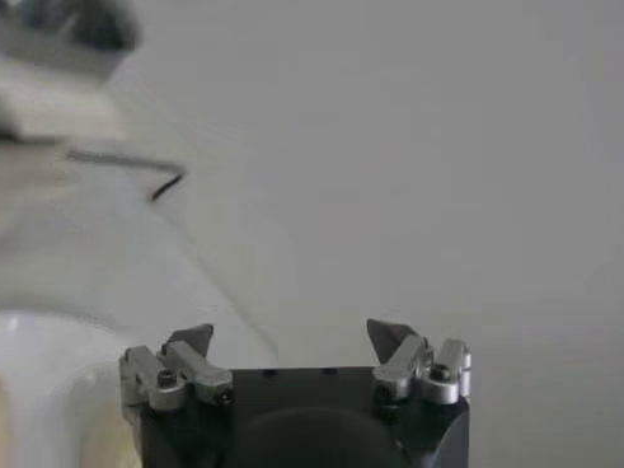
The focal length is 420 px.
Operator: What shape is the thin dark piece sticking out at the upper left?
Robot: bent, like a hook
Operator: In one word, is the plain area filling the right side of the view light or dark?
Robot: light
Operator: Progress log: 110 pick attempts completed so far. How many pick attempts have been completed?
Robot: 110 pick attempts
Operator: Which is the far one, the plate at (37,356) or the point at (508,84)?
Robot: the point at (508,84)
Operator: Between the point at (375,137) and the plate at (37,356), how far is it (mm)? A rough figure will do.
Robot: approximately 393 mm
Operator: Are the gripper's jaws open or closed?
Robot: open
